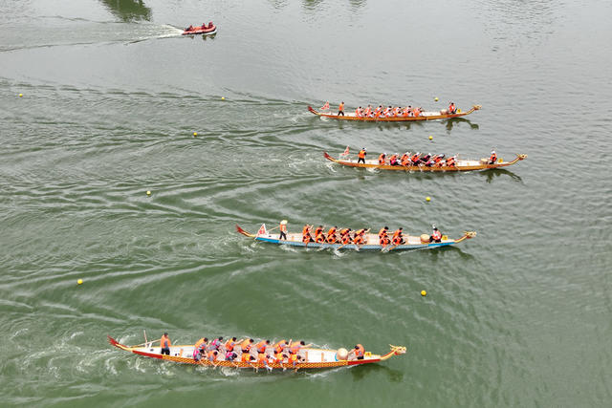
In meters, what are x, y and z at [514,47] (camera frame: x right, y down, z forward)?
(35.57, -26.70, 67.50)

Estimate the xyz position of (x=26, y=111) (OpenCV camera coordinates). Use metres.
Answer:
(-29.98, -9.94, 42.50)

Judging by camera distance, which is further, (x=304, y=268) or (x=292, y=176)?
(x=292, y=176)

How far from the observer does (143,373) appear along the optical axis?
21.8 m

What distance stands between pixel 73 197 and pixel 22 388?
15.7 metres

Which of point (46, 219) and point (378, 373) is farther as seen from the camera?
point (46, 219)

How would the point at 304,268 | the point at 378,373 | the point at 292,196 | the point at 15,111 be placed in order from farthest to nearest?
the point at 15,111
the point at 292,196
the point at 304,268
the point at 378,373

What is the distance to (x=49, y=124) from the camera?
4009 cm

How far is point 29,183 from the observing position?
1298 inches

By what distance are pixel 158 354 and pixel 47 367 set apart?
5.86 metres

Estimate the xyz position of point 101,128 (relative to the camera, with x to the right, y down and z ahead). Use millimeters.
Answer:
(-20659, -7644, 40125)

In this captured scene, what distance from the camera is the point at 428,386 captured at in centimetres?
2152

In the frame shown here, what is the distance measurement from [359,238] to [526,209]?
16608mm

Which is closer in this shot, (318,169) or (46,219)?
(46,219)

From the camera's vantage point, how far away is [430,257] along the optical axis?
29.8m

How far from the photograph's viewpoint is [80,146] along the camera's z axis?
3738 cm

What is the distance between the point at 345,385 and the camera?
71.3 feet

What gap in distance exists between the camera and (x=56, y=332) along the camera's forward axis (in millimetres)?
23062

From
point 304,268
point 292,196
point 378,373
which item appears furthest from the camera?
point 292,196

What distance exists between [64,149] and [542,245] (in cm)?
4223

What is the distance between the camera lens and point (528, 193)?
37.0m

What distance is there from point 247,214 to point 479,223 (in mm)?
19318

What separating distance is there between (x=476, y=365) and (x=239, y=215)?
1943cm
